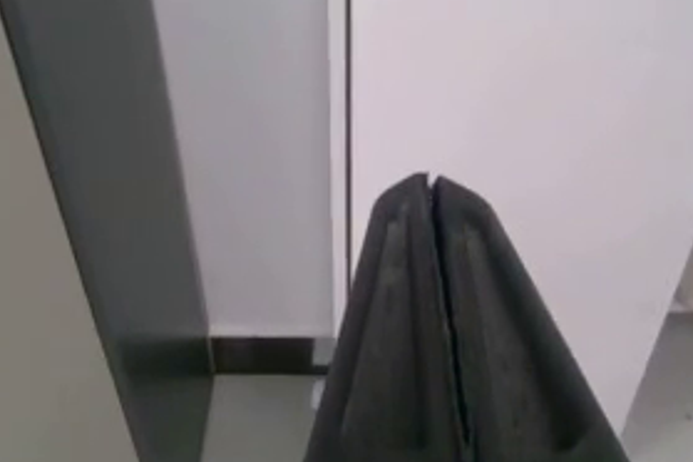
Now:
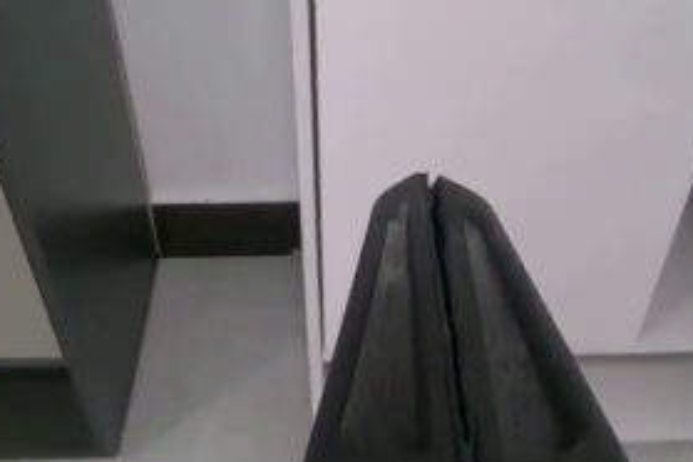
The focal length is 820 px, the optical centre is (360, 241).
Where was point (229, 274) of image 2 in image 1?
[272, 393]
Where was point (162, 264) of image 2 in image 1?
[217, 380]
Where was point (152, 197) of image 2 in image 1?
[211, 330]
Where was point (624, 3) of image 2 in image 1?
[578, 299]
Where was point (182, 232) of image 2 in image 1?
[233, 353]
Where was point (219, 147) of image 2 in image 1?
[268, 295]
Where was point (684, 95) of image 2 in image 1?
[625, 349]
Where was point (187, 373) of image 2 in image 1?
out of view
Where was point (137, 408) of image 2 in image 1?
out of view
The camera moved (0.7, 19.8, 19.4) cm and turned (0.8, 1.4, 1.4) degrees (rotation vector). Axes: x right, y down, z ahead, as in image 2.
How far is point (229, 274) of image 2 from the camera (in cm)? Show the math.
Match in image 1: (272, 393)
Lens distortion: small
Corrected for the turn = (272, 393) rotated by (-0.8, -1.4, -1.4) degrees = (255, 408)
Shift in y = 408 - 274 = 134 px
Pixels from centre = 408 - 241 = 167 px
Depth = (focal length · move down - pixels from centre · move ahead) / shift = (820 · 19.8 - 167 · 19.4) / 134 = (16236 - 3239.8) / 134 = 12996.2 / 134 = 97.0 cm
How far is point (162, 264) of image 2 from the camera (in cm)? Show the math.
Match in image 1: (217, 380)
Lens distortion: small
Corrected for the turn = (217, 380) rotated by (-0.8, -1.4, -1.4) degrees = (199, 396)
Shift in y = 396 - 264 = 132 px
Pixels from centre = 396 - 241 = 155 px
Depth = (focal length · move down - pixels from centre · move ahead) / shift = (820 · 19.8 - 155 · 19.4) / 132 = (16236 - 3007) / 132 = 13229 / 132 = 100.2 cm
